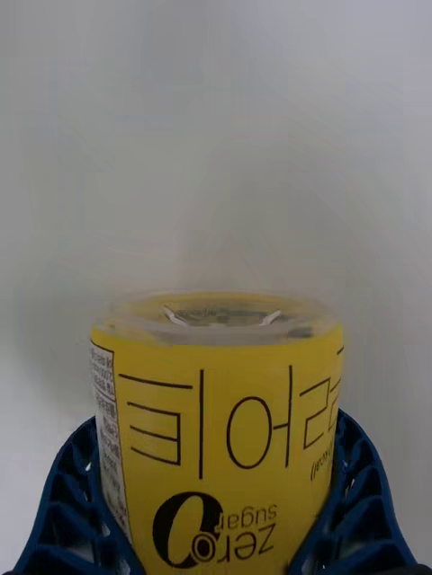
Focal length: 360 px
**Question:** Report the depth value at the spot at pixel 225,290.
[1] 123 mm
[2] 58 mm
[3] 260 mm
[4] 549 mm
**Answer:** [1] 123 mm

**Question:** Between the spot at pixel 225,290 and the spot at pixel 257,48, how far is it?
[1] 25 mm
[2] 78 mm
[3] 36 mm
[4] 53 mm
**Answer:** [2] 78 mm

**Question:** Tell me the distance between the camera and the spot at pixel 31,114.
[1] 119 mm
[2] 167 mm
[3] 329 mm
[4] 234 mm
**Answer:** [1] 119 mm

**Question:** the depth at the spot at pixel 395,302?
[1] 119 mm
[2] 192 mm
**Answer:** [1] 119 mm

**Question:** Where along the depth axis is the spot at pixel 416,384, counting from the camera?
[1] 123 mm
[2] 64 mm
**Answer:** [1] 123 mm

**Question:** What's the depth of the spot at pixel 157,212 in this frame?
[1] 121 mm
[2] 62 mm
[3] 31 mm
[4] 16 mm
**Answer:** [1] 121 mm

